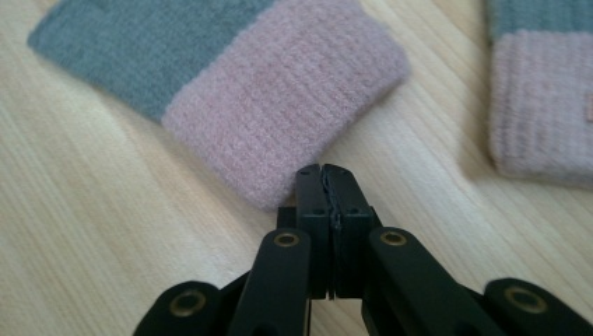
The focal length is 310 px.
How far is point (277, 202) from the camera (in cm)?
10.1
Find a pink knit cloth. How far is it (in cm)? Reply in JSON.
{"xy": [301, 73], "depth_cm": 11.1}
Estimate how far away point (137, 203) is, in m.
0.114
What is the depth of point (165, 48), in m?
0.116
